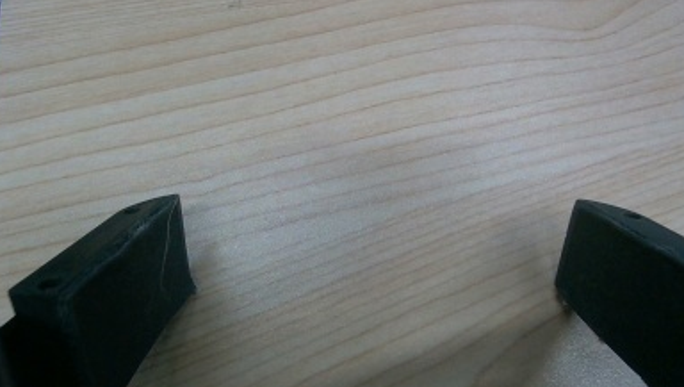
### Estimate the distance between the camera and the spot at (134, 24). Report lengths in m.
roughly 0.135 m

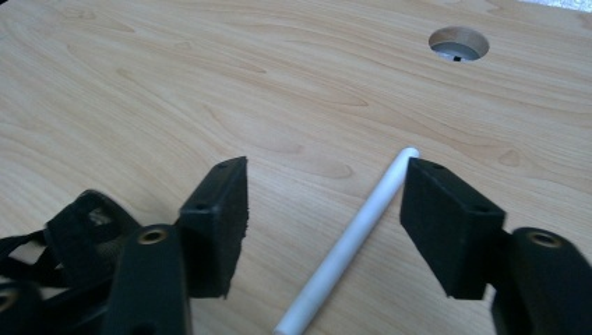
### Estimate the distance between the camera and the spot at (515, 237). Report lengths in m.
roughly 0.067 m

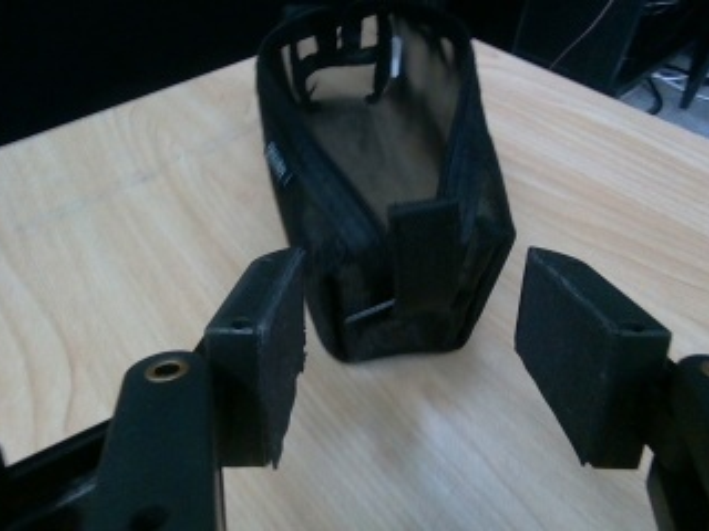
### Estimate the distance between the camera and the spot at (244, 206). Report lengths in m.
roughly 0.248 m

